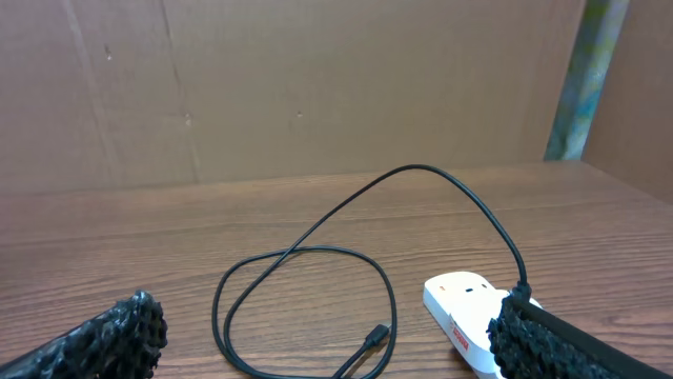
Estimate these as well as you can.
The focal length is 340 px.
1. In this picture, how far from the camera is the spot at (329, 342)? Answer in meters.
0.309
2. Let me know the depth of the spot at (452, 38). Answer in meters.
0.561
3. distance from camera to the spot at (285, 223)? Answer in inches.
19.4
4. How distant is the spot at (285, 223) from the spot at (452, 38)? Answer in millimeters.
406
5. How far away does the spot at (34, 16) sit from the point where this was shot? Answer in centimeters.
50.2
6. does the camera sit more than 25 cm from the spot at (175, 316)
yep
